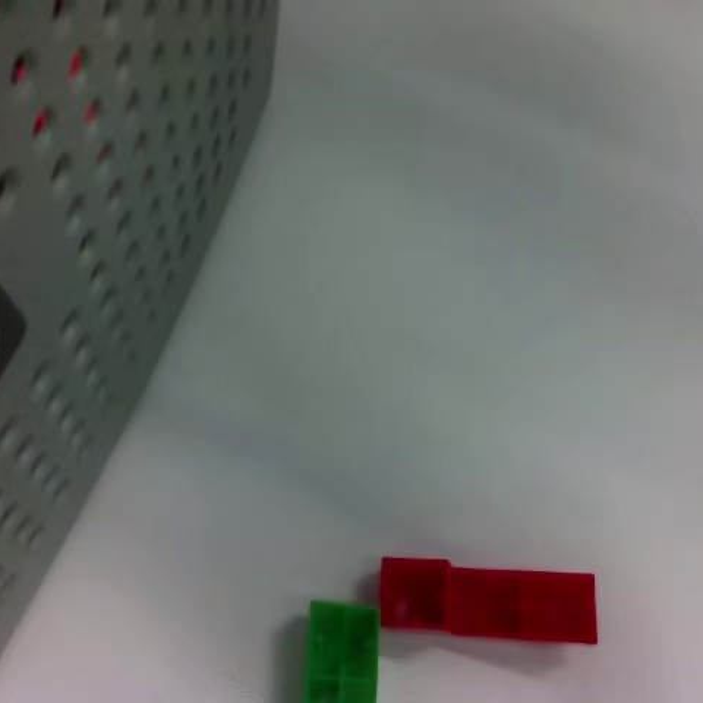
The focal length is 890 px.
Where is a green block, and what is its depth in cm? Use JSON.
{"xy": [343, 630], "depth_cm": 20.0}
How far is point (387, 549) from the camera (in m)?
0.216
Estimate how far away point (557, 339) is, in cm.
23.8
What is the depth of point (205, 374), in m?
0.230
